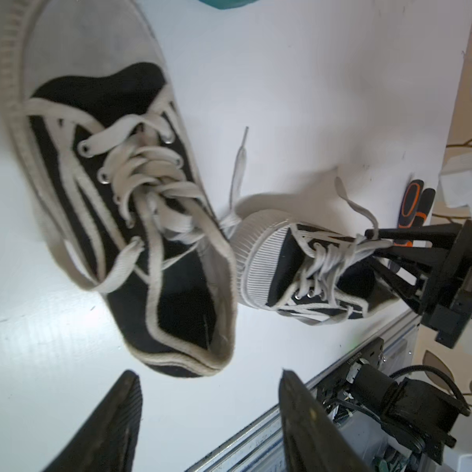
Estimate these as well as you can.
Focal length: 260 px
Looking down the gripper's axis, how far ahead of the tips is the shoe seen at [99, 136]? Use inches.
3.2 in

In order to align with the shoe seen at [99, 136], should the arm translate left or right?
left

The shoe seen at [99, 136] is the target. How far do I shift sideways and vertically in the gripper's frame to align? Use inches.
2.3 in left and 2.7 in up

